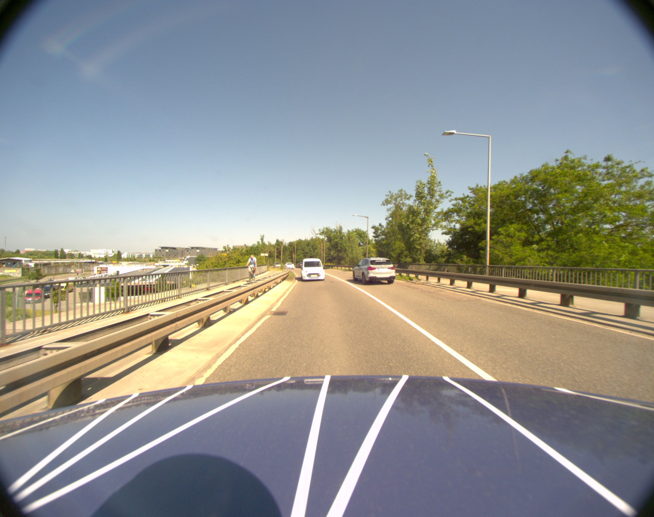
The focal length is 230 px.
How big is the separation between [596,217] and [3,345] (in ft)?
72.3

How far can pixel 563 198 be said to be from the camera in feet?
41.1

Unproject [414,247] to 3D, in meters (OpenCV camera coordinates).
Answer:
(8.35, -1.35, 22.15)

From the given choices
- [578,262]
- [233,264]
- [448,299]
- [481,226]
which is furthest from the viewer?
[233,264]

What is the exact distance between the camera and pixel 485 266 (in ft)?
51.0

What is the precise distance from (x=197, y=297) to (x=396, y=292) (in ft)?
29.3

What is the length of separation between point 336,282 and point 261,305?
9568 millimetres

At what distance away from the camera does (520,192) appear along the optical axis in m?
14.9

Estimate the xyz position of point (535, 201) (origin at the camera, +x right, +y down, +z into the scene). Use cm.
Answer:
(1366, -392, 1515)

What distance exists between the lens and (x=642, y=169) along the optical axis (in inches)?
543

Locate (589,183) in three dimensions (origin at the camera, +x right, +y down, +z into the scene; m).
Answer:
(14.75, -4.38, 12.97)

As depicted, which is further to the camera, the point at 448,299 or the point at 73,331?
the point at 448,299

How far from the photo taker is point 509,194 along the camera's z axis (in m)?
14.7

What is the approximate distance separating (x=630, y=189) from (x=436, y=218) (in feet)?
41.6

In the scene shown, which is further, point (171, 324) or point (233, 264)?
point (233, 264)

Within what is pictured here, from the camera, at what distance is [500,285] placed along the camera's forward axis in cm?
823

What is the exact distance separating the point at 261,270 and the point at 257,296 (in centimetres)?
1554

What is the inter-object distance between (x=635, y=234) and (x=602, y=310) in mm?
15946

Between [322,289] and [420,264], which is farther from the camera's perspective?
[420,264]

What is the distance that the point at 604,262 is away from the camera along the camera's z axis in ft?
35.6

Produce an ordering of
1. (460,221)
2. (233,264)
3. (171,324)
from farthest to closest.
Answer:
(233,264) > (460,221) > (171,324)

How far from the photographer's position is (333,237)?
4155cm

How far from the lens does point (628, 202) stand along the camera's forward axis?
1276cm
